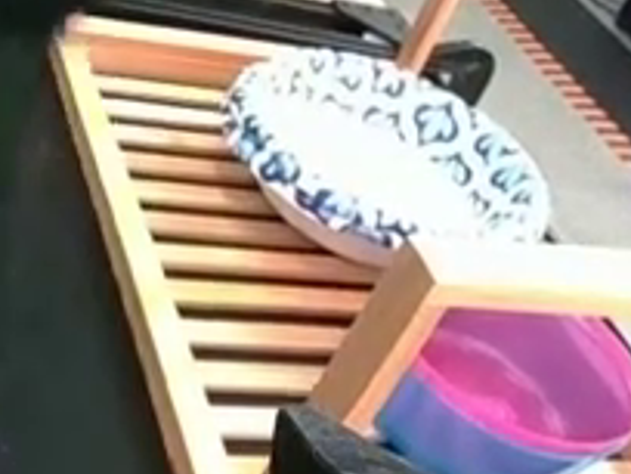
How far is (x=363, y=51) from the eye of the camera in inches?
31.51

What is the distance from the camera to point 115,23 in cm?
65.7

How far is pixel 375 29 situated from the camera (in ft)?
2.709

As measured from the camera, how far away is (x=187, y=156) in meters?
0.602

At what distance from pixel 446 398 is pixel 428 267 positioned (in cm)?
16.3

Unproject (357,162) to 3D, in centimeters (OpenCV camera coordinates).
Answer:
(2.0, -4.0, 58.1)

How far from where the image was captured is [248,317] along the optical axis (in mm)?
511

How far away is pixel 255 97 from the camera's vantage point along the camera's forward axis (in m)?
0.558

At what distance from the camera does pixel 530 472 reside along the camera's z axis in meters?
0.439

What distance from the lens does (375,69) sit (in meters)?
0.613

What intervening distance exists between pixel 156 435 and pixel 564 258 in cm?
19.0

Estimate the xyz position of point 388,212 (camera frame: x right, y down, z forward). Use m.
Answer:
(0.033, -0.012, 0.521)

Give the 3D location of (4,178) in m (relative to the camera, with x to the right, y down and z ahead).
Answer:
(-0.164, -0.032, 0.522)

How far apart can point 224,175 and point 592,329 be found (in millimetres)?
215

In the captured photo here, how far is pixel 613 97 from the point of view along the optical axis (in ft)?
12.619
